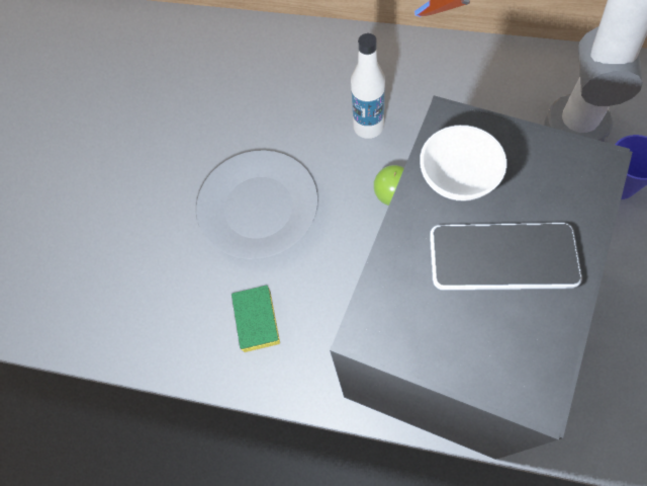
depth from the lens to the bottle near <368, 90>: About 98.9 centimetres.
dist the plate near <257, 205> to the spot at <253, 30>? About 43.3 centimetres.
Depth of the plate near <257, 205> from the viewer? About 107.3 centimetres.
